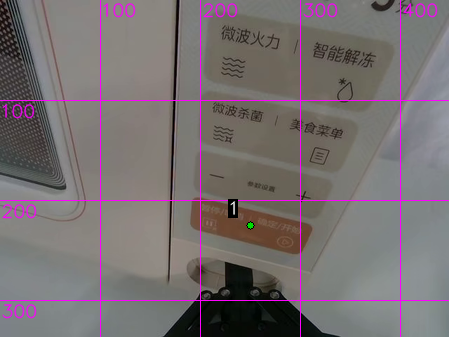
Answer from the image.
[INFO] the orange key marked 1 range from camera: 14 cm
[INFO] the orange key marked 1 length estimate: 6 cm
